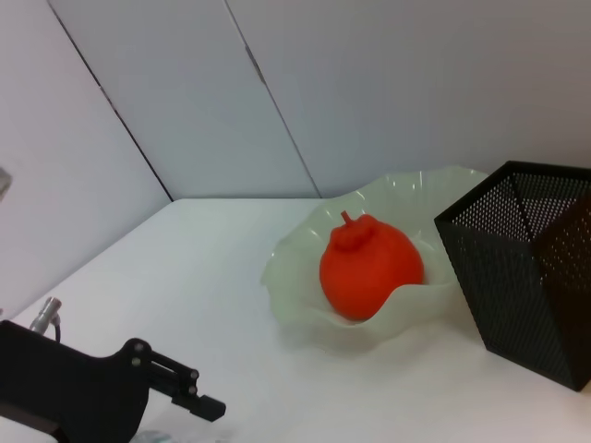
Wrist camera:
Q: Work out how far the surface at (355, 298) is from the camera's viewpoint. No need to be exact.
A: Approximately 18 inches.
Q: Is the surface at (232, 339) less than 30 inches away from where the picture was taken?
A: Yes.
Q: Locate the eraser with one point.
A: No eraser in view, so I can't say.
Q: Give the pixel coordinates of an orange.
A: (372, 267)
